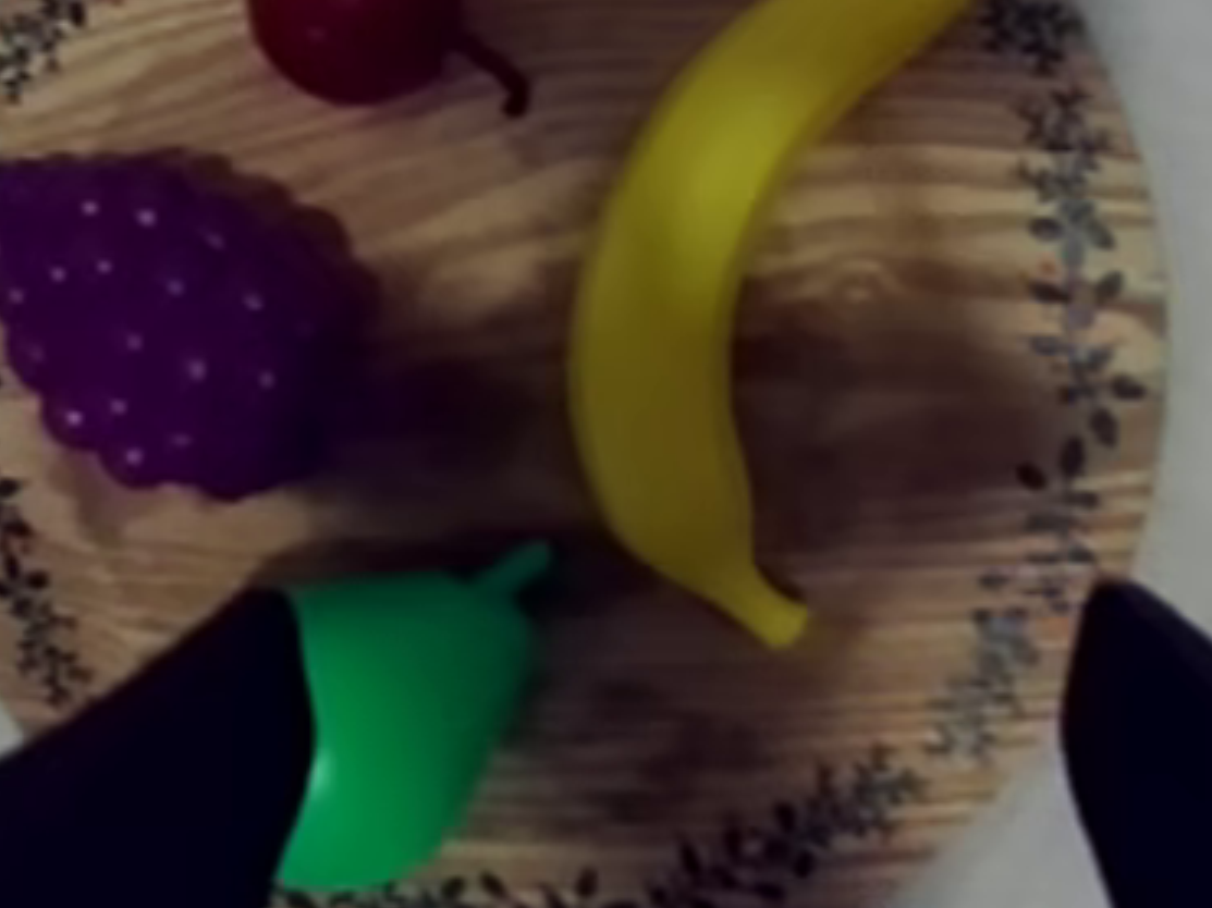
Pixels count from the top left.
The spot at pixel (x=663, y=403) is 3 centimeters above the tabletop.
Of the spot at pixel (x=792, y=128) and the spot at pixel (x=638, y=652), the spot at pixel (x=792, y=128) is higher.
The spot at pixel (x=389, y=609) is 4 centimeters above the tabletop.
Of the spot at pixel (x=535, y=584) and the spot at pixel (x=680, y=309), the spot at pixel (x=680, y=309) is higher.
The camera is 28 centimeters above the tabletop.
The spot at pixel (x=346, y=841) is 5 centimeters above the tabletop.
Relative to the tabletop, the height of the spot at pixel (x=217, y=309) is 5 centimeters.
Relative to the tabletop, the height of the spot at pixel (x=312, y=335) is 4 centimeters.
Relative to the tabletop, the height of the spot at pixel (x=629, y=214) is 4 centimeters.
